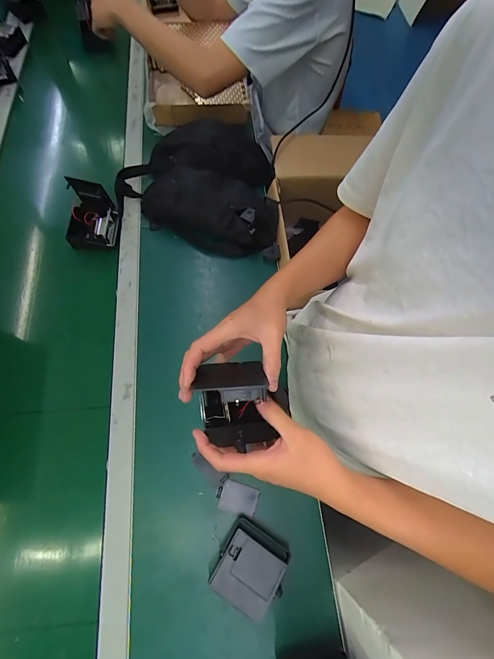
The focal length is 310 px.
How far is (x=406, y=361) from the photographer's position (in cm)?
24.2

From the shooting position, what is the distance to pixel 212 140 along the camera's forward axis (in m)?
0.703

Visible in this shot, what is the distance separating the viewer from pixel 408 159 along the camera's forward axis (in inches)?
10.51

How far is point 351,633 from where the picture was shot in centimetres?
43.2

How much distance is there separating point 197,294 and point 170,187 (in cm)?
23.3

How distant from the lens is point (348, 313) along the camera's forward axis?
34.0cm

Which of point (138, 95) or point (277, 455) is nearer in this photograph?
point (277, 455)

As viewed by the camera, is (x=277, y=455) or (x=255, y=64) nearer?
(x=277, y=455)

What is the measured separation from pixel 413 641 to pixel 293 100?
1090mm

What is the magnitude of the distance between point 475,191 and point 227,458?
0.293 metres

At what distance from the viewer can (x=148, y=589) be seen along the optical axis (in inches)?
17.59

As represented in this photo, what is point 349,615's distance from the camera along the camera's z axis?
43.0 cm

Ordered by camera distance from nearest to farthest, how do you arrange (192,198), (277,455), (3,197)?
1. (277,455)
2. (192,198)
3. (3,197)

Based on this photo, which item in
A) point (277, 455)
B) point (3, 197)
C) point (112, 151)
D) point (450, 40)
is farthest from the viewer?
point (112, 151)

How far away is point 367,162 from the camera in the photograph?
328mm

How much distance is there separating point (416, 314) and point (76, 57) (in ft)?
4.359

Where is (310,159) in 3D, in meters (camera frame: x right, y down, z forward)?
(0.154, -0.411, 0.744)

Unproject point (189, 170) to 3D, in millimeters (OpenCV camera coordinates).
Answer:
(-126, -349, 672)

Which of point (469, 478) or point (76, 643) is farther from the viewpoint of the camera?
point (76, 643)

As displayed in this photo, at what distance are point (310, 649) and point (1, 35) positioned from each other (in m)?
1.606

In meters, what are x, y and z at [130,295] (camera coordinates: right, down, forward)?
(-0.237, -0.068, 0.622)

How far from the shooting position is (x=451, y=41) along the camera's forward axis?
211 mm

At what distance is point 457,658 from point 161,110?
41.61 inches
